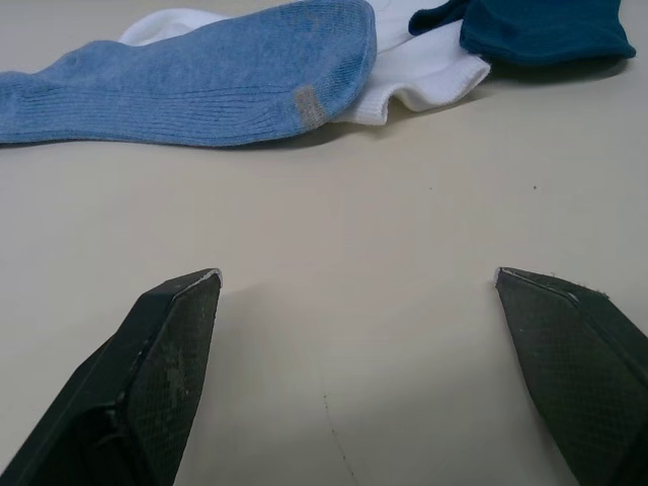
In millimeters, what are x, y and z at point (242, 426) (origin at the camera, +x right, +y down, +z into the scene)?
(-18, 42, 90)

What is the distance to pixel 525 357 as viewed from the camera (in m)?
0.087

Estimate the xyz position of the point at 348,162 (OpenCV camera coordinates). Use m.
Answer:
(0.010, -0.029, 0.148)

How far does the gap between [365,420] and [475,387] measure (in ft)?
0.085

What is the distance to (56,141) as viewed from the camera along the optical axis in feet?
0.631

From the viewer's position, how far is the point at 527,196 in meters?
0.124

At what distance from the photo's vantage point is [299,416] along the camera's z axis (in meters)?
0.090

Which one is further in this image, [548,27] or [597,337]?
[548,27]

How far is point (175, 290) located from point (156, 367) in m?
0.018

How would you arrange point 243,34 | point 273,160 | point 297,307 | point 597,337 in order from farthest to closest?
point 243,34 → point 273,160 → point 297,307 → point 597,337

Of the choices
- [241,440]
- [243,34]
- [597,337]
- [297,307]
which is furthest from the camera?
[243,34]

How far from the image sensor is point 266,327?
10.6 centimetres

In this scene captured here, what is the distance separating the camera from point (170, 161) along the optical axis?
6.49 inches

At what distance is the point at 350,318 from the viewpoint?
0.104 meters

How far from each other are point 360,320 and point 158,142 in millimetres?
125

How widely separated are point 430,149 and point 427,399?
9.2 centimetres

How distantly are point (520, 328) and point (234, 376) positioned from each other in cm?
6.8

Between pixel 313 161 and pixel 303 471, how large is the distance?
10.4 centimetres

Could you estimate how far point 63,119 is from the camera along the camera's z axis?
0.197 metres

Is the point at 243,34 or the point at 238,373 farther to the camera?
the point at 243,34

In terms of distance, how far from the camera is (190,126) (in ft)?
0.571

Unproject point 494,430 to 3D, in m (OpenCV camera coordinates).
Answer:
(0.036, 0.039, 0.083)
